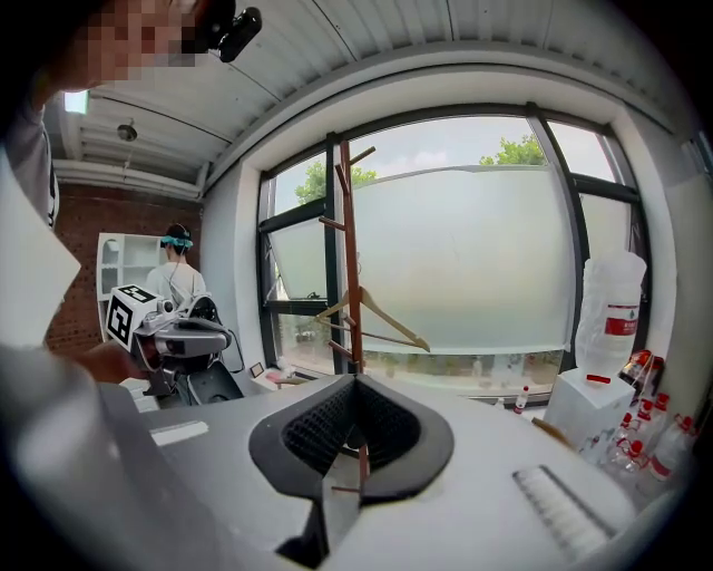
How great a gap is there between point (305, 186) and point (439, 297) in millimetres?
1522

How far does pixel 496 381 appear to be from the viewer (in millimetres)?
957

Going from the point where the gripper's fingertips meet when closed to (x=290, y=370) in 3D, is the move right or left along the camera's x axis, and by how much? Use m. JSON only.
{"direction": "left", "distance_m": 0.631}

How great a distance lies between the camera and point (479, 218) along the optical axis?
86.1 centimetres

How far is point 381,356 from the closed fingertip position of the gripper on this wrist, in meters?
1.283

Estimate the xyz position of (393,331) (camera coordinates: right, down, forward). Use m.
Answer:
(0.263, 0.289, 1.152)

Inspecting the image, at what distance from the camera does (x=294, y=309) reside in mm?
1434

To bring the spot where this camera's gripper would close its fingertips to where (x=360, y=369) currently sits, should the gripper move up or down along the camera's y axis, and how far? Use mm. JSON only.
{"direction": "down", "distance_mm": 188}

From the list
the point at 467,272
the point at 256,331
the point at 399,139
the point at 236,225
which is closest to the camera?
the point at 467,272

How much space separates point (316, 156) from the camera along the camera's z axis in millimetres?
1367

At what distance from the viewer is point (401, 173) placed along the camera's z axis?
1053mm

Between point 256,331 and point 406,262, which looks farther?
point 256,331

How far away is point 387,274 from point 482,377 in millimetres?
1063

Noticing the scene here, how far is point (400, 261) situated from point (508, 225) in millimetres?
736

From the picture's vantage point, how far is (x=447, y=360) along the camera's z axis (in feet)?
3.598

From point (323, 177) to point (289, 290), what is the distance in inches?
43.60

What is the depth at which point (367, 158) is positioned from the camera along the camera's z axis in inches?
45.73

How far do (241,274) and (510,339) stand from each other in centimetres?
220.9

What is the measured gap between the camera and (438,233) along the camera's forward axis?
987 mm

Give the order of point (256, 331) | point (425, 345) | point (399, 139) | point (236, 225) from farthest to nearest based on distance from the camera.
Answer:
1. point (256, 331)
2. point (236, 225)
3. point (399, 139)
4. point (425, 345)

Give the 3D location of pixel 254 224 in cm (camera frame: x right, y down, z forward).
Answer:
(-106.3, -69.1, 153.4)

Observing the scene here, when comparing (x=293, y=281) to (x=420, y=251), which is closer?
(x=420, y=251)

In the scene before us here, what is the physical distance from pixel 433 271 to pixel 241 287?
164.6 centimetres

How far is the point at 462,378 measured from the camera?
1059 millimetres

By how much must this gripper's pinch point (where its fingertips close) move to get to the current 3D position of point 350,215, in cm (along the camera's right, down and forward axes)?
(-1.1, -27.2, 35.9)

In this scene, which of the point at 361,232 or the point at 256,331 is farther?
the point at 256,331

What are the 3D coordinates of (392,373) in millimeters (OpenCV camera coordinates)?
(293, 664, 1267)
